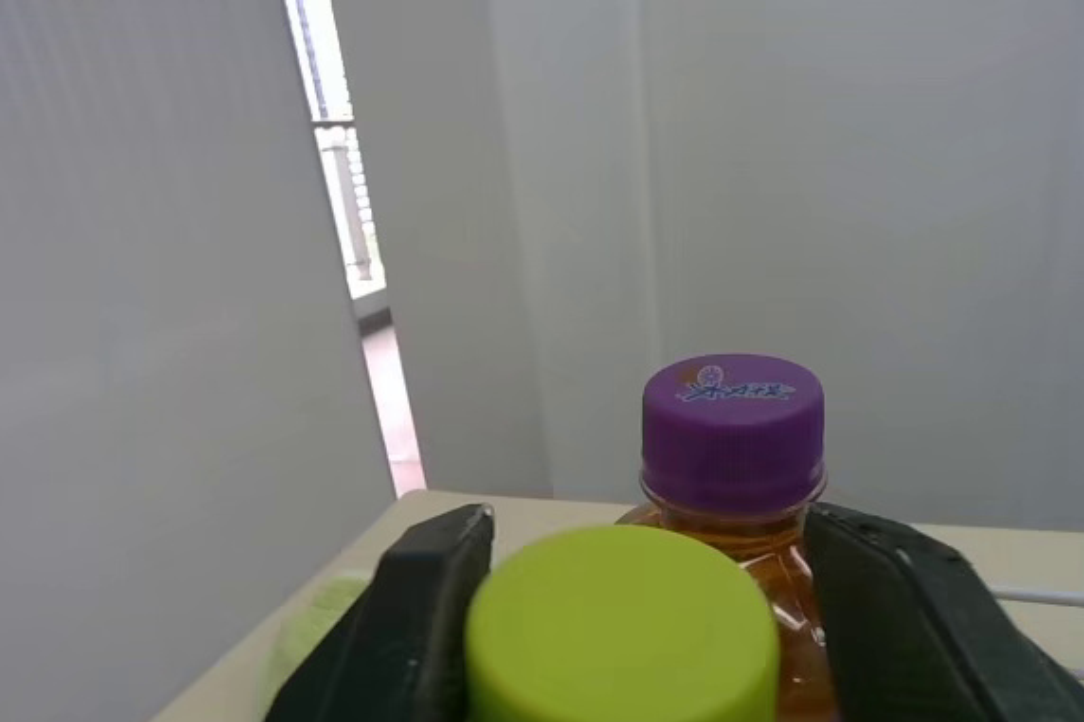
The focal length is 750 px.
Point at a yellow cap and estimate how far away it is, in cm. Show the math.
Pixel: (624, 645)
Endpoints: (470, 698), (774, 698)
Size in the image = 774 - 470 = 304 px
Real size ≈ 2.8 cm
Depth = focal length × real size / size in the image = 750 × 2.8 / 304 = 6.9 cm
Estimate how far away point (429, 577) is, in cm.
7.6
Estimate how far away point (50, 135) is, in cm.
53.1
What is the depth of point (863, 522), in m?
0.089
